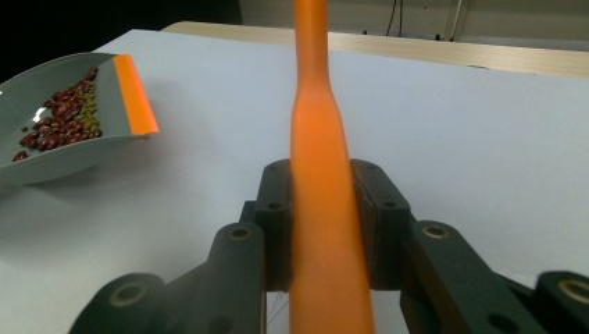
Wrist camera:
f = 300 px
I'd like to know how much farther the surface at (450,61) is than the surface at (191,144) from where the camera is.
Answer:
84 mm
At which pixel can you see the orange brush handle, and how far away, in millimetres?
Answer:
(322,209), 90 mm
